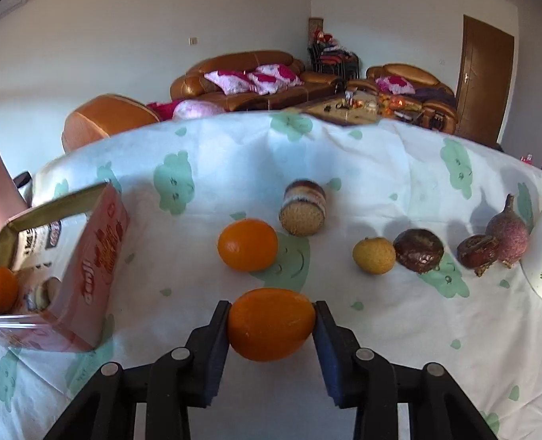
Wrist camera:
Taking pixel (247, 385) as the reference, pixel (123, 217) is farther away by 10 centimeters.
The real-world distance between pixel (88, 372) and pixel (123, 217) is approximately 15 centimeters.
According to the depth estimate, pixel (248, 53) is 248 centimeters from the camera.
